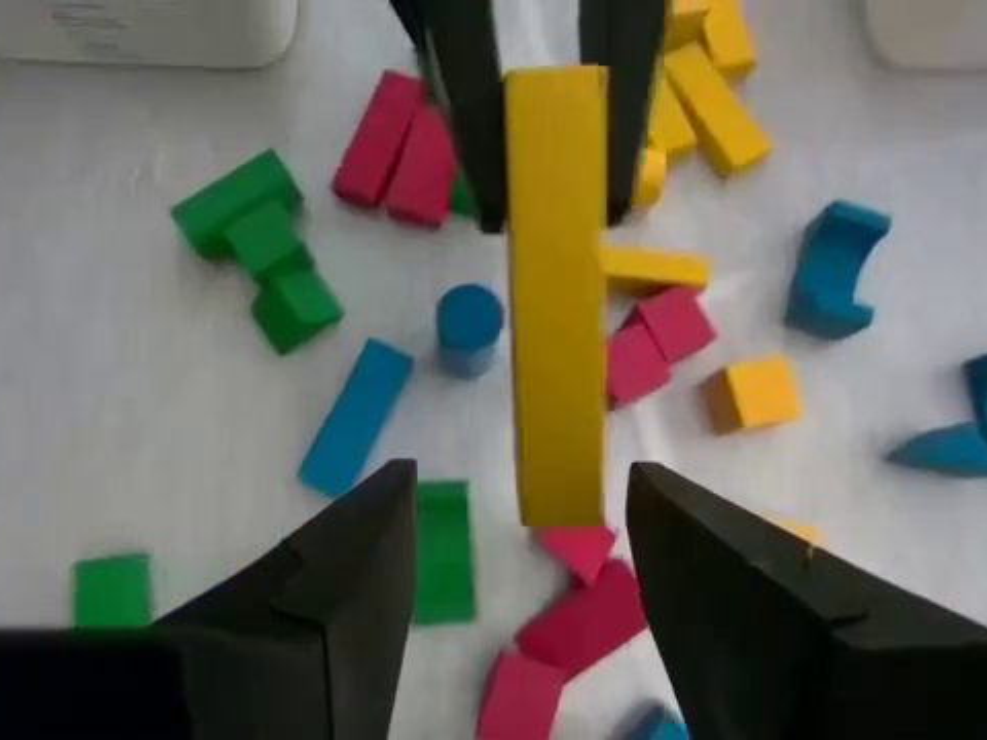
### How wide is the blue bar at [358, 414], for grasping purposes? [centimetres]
~2.5 cm

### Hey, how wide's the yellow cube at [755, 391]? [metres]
~0.043 m

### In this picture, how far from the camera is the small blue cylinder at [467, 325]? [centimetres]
~28.1 cm

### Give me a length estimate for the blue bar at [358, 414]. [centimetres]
~7.6 cm

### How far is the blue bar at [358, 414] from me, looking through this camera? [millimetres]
~319 mm

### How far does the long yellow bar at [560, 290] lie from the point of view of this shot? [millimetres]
~114 mm

